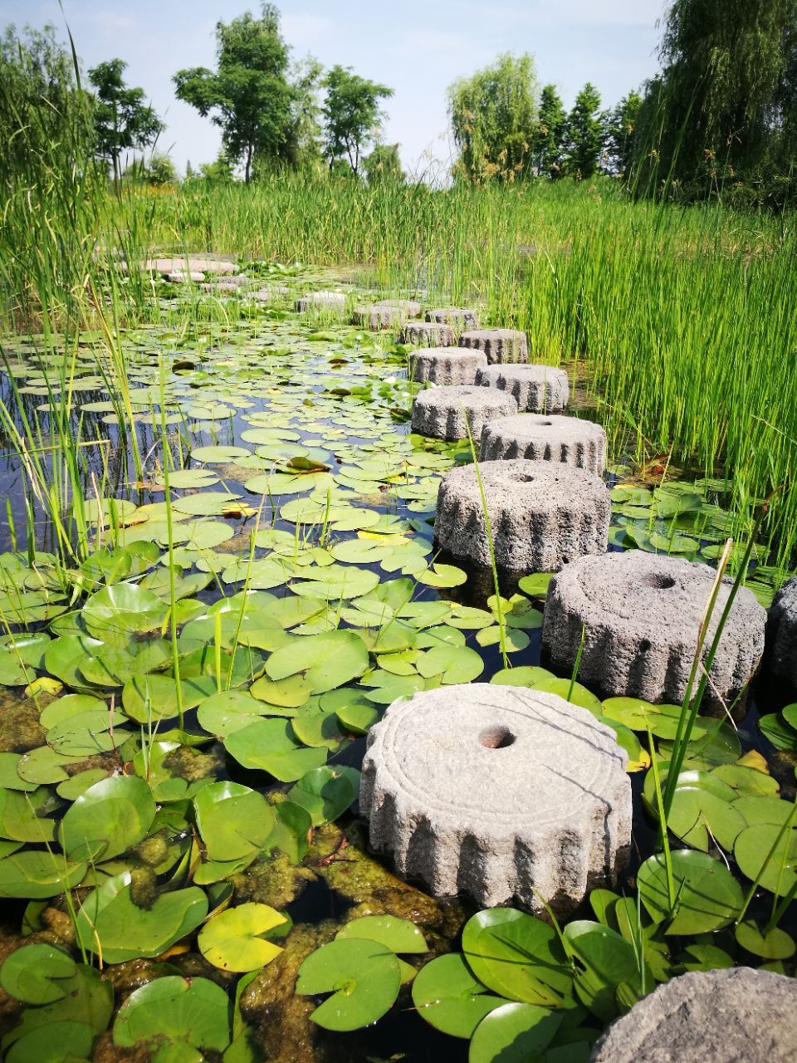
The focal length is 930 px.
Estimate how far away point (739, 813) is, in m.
1.788
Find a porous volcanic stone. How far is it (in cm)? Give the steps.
Pixel: (498, 794)
Endpoints: (364, 760), (628, 830)
Span in the image = √((628 − 364)² + (830 − 760)²) = 273 px
Real span ≈ 49.0 cm
Distance = focal length × real span / span in the image = 930 × 49.0 / 273 = 166.9 cm
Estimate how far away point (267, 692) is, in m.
2.118
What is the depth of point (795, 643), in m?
2.231
